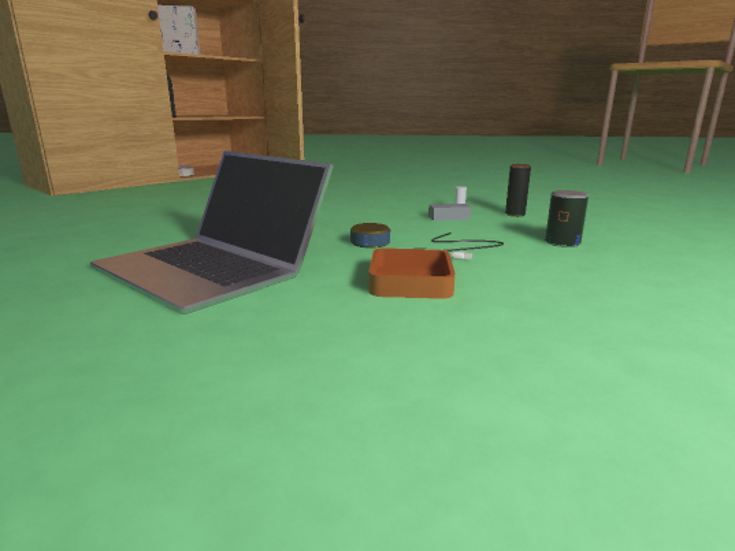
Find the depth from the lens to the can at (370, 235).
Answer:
The depth is 992 millimeters.
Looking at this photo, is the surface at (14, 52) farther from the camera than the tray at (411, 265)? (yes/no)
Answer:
Yes.
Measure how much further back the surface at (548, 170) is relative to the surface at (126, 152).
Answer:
About 542 millimeters.
